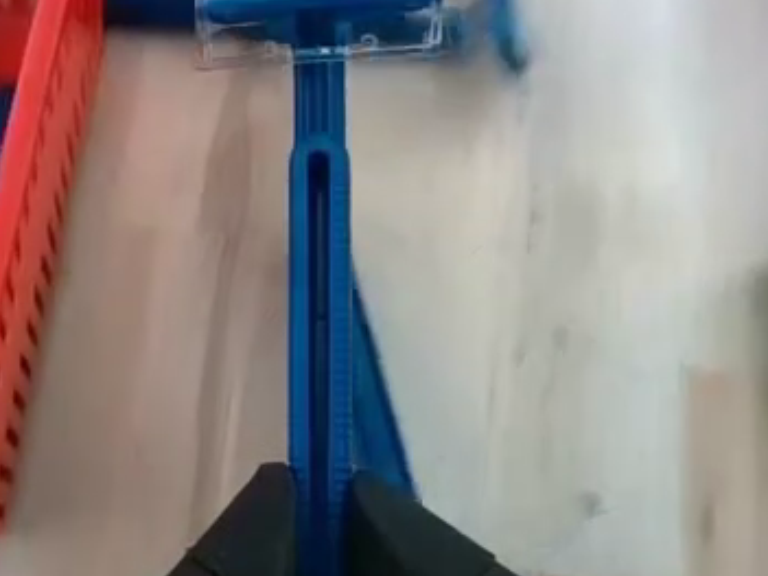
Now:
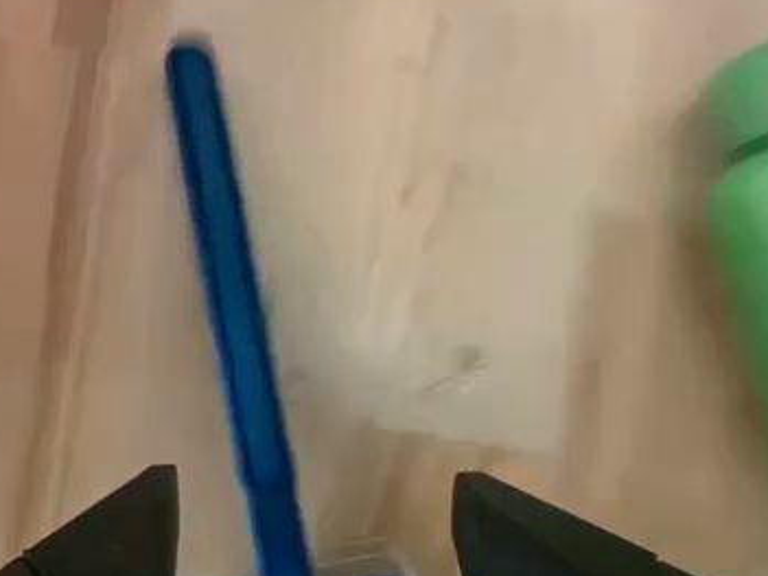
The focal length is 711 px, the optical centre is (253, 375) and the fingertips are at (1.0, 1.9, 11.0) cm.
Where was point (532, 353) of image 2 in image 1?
[649, 498]
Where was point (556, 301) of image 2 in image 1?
[665, 448]
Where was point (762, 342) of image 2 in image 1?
out of view
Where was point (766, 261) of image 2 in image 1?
out of view
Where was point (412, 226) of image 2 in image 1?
[527, 388]
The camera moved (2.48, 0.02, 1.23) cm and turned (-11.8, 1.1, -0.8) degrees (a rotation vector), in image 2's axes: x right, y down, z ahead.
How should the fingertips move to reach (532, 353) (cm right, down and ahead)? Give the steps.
In image 1: (649, 498)
Lens distortion: small
With the camera's turn undone = (649, 498) rotated by (11.8, -1.1, 0.8) degrees = (625, 355)
Shift in x = 625 − 532 = 93 px
Pixels from centre = 625 − 253 = 372 px
Depth = (focal length × move right − pixels from centre × move ahead) ÷ shift = (711 × 2.48 − 372 × 1.23) ÷ 93 = (1763.28 − 457.56) ÷ 93 = 1305.72 ÷ 93 = 14.0 cm
Right of the camera = (x − centre x) × depth ÷ focal length = (532 − 253) × 14.0 ÷ 711 = 5.5 cm
Down from the camera = (y − centre y) × depth ÷ focal length = (353 − 375) × 14.0 ÷ 711 = -0.4 cm
Offset = (right, down, depth) − fingertips = (5.5, -0.4, 14.0) − (1.0, 1.9, 11.0) = (4.5, -2.3, 3.0) cm
If I closed now, would that point be between the fingertips? no
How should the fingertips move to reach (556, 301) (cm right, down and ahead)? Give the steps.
In image 1: (665, 448)
Lens distortion: small
With the camera's turn undone = (665, 448) rotated by (11.8, -1.1, 0.8) degrees = (647, 307)
Shift in x = 647 − 556 = 91 px
Pixels from centre = 647 − 253 = 394 px
Depth = (focal length × move right − pixels from centre × move ahead) ÷ shift = (711 × 2.48 − 394 × 1.23) ÷ 91 = (1763.28 − 484.62) ÷ 91 = 1278.66 ÷ 91 = 14.1 cm
Right of the camera = (x − centre x) × depth ÷ focal length = (556 − 253) × 14.1 ÷ 711 = 6.0 cm
Down from the camera = (y − centre y) × depth ÷ focal length = (301 − 375) × 14.1 ÷ 711 = -1.5 cm
Offset = (right, down, depth) − fingertips = (6.0, -1.5, 14.1) − (1.0, 1.9, 11.0) = (5.0, -3.4, 3.1) cm
If I closed now, would that point be between the fingertips? no
